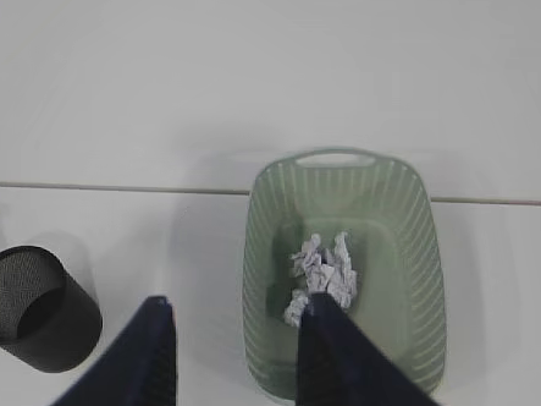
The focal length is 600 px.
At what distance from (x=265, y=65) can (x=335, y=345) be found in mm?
630

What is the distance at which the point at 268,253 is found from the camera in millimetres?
572

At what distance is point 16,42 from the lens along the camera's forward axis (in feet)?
2.46

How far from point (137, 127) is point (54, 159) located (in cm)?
9.9

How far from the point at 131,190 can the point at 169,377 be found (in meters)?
0.55

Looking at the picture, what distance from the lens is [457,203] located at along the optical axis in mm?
599

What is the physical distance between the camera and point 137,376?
8.6 centimetres

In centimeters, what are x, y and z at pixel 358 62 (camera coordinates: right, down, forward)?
(10.0, -16.0, 68.9)

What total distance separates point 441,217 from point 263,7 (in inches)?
13.47

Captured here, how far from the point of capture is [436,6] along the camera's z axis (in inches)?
28.19

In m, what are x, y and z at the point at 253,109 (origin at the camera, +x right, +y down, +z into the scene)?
(-0.019, -0.105, 0.671)

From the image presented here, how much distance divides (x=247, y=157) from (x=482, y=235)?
0.25m

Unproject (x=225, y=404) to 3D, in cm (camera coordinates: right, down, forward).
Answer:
(-4.0, 17.5, 52.8)

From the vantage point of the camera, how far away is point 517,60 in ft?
2.20

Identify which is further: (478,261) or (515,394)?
(478,261)

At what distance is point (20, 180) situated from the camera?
65.4 cm

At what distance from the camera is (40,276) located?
0.54m

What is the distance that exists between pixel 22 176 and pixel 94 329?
21.4 cm

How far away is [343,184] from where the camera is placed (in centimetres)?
55.8

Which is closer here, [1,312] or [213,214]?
[1,312]

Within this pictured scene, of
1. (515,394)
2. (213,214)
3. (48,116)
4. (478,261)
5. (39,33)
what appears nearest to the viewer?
(515,394)

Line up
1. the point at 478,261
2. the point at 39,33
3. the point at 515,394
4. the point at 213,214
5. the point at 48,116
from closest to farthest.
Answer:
the point at 515,394
the point at 478,261
the point at 213,214
the point at 48,116
the point at 39,33

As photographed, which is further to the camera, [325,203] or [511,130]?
[511,130]
